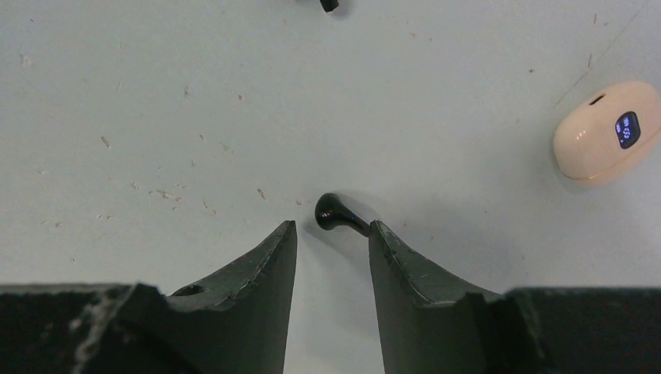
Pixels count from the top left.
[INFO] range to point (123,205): 5.3 inches
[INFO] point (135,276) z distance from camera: 5.8 inches
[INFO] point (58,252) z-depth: 5.3 inches
